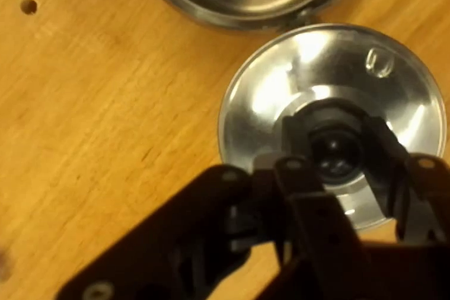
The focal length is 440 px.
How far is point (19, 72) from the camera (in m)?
0.26
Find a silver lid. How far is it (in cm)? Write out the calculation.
Pixel: (324, 61)
Edges: (222, 102), (436, 85)
Size in the image = √((436 − 222)² + (102 − 85)²) = 215 px
Actual size ≈ 9.1 cm
Depth = focal length × actual size ÷ size in the image = 440 × 9.1 ÷ 215 = 18.6 cm
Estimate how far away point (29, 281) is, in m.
0.30
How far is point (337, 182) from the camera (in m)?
0.18
